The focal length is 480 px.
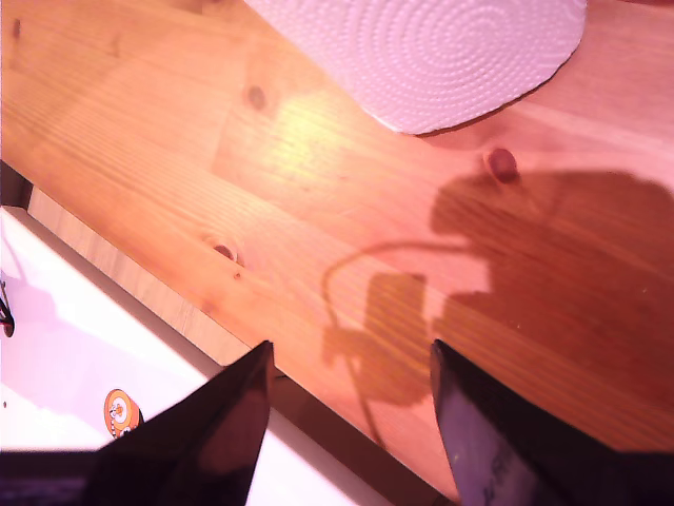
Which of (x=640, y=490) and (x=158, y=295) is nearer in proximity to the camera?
(x=640, y=490)

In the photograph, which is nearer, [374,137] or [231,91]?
[374,137]

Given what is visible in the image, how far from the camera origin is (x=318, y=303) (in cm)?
26.5

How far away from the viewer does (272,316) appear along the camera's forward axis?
28.3 centimetres

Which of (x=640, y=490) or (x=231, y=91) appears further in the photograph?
(x=231, y=91)

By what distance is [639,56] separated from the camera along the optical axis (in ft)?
0.613

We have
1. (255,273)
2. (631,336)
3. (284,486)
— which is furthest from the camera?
(255,273)

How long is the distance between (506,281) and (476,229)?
27mm

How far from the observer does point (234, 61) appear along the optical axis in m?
0.304

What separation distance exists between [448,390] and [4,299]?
48.5cm

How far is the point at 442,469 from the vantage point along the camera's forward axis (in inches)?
8.88

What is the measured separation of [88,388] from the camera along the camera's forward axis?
14.64 inches

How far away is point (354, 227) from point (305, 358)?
8.0cm

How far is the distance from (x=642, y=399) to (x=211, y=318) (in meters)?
0.241

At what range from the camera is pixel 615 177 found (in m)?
0.191

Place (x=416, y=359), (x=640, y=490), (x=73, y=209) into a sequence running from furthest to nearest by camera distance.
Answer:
(x=73, y=209) → (x=416, y=359) → (x=640, y=490)

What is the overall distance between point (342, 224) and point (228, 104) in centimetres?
11.8

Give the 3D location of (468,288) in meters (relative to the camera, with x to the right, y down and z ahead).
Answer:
(0.058, 0.015, 0.221)

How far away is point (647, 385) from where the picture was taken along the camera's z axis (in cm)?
18.4

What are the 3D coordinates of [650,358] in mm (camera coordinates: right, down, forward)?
(117, 39, 183)

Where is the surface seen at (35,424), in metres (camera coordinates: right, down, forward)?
(-0.270, 0.147, 0.418)

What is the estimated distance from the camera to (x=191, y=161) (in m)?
0.324

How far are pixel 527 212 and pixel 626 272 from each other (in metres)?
0.045
